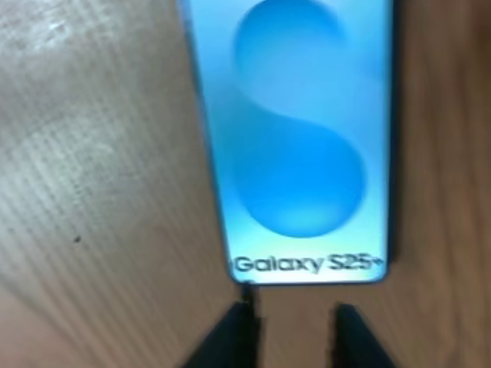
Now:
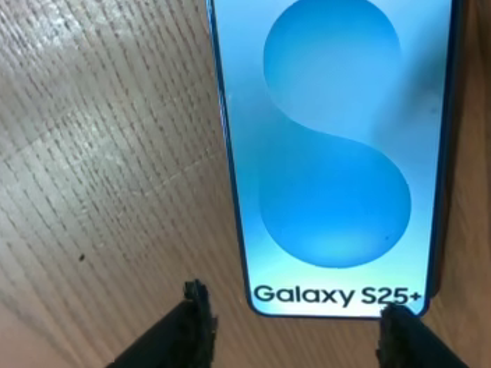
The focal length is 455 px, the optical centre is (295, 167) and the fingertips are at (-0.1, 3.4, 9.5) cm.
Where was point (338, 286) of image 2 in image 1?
[308, 254]
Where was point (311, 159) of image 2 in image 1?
[279, 141]
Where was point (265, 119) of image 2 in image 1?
[239, 106]
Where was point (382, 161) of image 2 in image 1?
[339, 140]
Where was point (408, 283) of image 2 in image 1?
[368, 249]
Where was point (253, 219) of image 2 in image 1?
[231, 198]
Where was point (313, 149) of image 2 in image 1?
[280, 132]
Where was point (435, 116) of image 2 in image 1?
[382, 100]
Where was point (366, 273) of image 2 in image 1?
[331, 241]
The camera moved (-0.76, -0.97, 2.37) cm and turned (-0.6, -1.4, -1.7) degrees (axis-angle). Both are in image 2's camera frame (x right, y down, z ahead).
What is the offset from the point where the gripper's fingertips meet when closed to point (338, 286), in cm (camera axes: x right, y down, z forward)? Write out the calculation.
Match in image 1: (308, 254)
Lens distortion: small
Corrected for the turn = (308, 254) rotated by (0.6, 1.4, 1.7) degrees = (317, 250)
Parallax in y = 250 - 286 = -36 px
Pixels from centre = 250 - 167 = 83 px
Depth = (focal length × move down - pixels from centre × move ahead) / parallax = (455 × (-0.97) - 83 × 2.37) / (-36) = (-441.35 - 196.71) / (-36) = -638.06 / (-36) = 17.7 cm
Right of the camera = (x - centre x) × depth / focal length = (338 - 295) × 17.7 / 455 = 1.7 cm
Down from the camera = (y - centre y) × depth / focal length = (286 - 167) × 17.7 / 455 = 4.6 cm
Offset = (right, down, depth) - fingertips = (1.7, 4.6, 17.7) - (-0.1, 3.4, 9.5) = (1.8, 1.2, 8.2) cm
Would closing now pinch that exact spot? no
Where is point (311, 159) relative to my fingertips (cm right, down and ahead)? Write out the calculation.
Match in image 1: (279, 141)
Lens distortion: small
Corrected for the turn = (279, 141) rotated by (0.6, 1.4, 1.7) degrees = (291, 136)
Parallax in y = 136 - 159 = -23 px
Pixels from centre = 136 - 167 = -31 px
Depth = (focal length × move down - pixels from centre × move ahead) / parallax = (455 × (-0.97) - (-31) × 2.37) / (-23) = (-441.35 - (-73.47)) / (-23) = -367.88 / (-23) = 16.0 cm
Right of the camera = (x - centre x) × depth / focal length = (311 - 295) × 16.0 / 455 = 0.6 cm
Down from the camera = (y - centre y) × depth / focal length = (159 - 167) × 16.0 / 455 = -0.3 cm
Offset = (right, down, depth) - fingertips = (0.6, -0.3, 16.0) - (-0.1, 3.4, 9.5) = (0.7, -3.7, 6.5) cm
Would closing now pinch that exact spot? no
